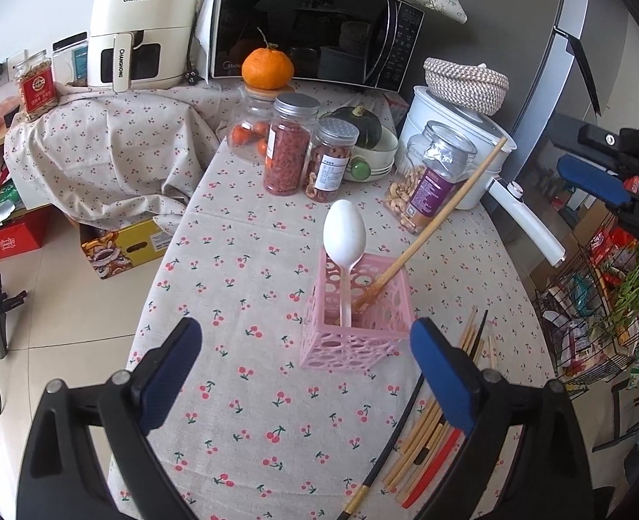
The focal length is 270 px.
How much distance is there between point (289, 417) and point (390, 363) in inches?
4.81

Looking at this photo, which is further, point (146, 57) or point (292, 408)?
point (146, 57)

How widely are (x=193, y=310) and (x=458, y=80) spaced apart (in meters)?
0.54

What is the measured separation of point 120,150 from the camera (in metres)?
0.39

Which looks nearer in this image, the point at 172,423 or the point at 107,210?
the point at 172,423

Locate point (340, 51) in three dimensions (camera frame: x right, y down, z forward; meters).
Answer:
(0.050, -0.429, 0.431)

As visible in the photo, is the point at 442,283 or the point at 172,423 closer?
the point at 172,423

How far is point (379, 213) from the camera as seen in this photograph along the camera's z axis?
1.390 ft

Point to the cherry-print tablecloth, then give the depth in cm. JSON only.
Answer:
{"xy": [246, 414], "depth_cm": 20.6}

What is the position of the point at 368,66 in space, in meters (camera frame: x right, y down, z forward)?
(0.116, -0.426, 0.478)

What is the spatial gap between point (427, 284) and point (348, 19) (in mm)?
515

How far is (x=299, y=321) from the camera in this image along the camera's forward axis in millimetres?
279

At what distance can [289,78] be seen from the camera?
1.150ft

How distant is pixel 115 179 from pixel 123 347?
366 mm

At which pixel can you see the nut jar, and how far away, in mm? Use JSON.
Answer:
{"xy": [429, 178], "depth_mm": 342}

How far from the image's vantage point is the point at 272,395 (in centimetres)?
22.3

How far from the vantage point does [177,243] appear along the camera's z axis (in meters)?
0.30

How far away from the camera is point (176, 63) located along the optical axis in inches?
14.69

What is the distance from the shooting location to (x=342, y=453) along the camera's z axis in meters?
0.20
